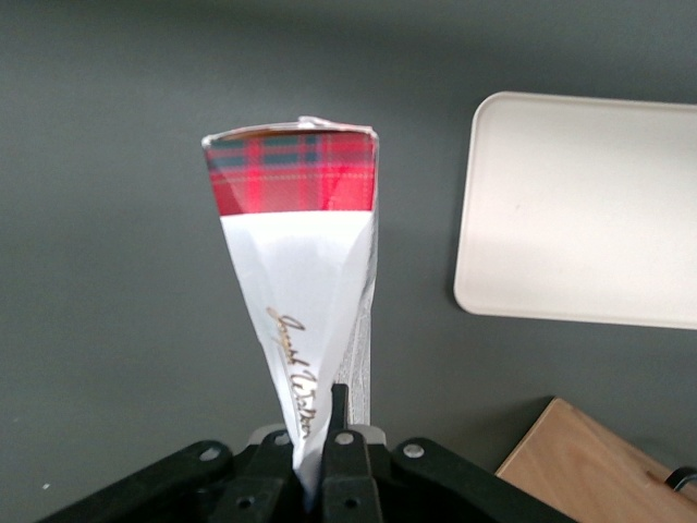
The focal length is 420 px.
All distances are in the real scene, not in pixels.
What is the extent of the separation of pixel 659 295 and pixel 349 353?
0.546 m

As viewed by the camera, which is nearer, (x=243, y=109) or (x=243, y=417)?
(x=243, y=109)

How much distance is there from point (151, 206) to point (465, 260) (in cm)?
39.9

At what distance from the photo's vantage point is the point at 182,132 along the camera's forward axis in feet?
1.675

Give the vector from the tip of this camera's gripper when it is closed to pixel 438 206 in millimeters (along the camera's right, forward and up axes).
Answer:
(119, 355, 127)

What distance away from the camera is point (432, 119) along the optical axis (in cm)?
50.0

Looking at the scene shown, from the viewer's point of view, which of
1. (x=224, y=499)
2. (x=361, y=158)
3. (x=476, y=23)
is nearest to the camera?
(x=224, y=499)

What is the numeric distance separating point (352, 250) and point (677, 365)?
2.037 feet

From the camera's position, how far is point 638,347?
1.783ft

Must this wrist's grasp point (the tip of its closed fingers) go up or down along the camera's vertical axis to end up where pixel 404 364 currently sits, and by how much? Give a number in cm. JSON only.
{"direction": "down", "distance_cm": 7.6}

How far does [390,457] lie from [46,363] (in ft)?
2.077

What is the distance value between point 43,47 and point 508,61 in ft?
1.788

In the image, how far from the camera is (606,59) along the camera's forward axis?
48.2cm

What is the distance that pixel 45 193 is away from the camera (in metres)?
0.529

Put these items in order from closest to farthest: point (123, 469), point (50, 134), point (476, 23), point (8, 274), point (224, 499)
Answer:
point (224, 499) → point (476, 23) → point (50, 134) → point (8, 274) → point (123, 469)

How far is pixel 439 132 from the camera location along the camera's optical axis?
50.2 cm

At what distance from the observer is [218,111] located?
50.5 centimetres

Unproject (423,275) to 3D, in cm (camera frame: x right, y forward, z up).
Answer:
(9.0, 53.5, -1.0)

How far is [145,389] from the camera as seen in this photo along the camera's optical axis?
576mm

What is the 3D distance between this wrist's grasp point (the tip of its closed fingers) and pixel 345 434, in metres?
0.046

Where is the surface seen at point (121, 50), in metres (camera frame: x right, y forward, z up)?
(-0.272, 0.495, 0.255)

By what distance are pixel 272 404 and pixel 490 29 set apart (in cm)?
53.9

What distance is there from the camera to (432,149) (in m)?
0.506

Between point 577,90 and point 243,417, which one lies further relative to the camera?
point 243,417

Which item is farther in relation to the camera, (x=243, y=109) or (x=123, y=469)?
(x=123, y=469)

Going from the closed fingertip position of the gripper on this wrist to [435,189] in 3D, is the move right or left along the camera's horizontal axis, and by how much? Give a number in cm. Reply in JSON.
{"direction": "right", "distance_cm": 11.4}

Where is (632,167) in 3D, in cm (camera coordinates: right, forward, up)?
(33.6, 50.2, 12.0)
